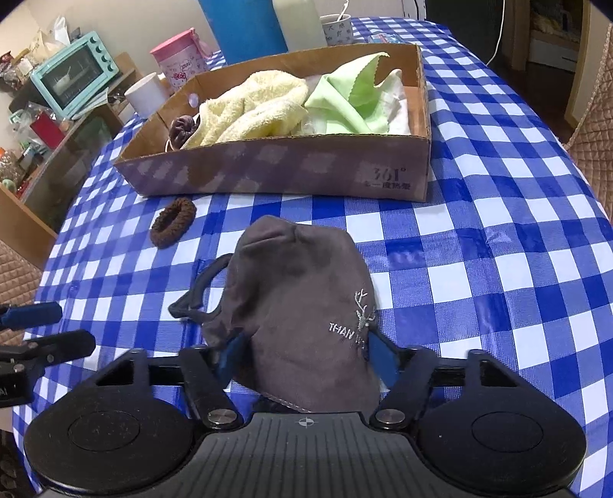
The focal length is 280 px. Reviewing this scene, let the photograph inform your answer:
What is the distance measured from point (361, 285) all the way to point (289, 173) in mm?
121

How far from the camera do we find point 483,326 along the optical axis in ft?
0.52

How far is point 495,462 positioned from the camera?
0.04m

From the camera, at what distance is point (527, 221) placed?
18.3cm

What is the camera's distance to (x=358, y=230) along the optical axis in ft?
0.72

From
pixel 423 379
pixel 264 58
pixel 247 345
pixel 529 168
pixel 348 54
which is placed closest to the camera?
pixel 423 379

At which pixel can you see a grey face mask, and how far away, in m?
(299, 290), 0.156 m

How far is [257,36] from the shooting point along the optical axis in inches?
14.51

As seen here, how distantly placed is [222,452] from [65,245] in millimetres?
493

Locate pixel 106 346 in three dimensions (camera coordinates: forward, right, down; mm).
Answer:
(226, -199, 81)

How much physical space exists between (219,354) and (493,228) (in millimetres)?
209

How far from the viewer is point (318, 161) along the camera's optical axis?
0.21 metres

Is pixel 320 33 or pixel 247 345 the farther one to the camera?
pixel 320 33

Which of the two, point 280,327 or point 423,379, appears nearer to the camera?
point 423,379

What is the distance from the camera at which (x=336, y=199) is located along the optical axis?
0.787ft

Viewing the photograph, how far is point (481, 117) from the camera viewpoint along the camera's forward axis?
25.4 cm

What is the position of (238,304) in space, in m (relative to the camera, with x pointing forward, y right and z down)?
(0.168, -0.041, 0.024)

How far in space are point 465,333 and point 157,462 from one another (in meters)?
0.18

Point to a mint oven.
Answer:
(75,78)

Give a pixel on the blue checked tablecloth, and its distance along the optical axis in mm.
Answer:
(478, 268), 178 mm
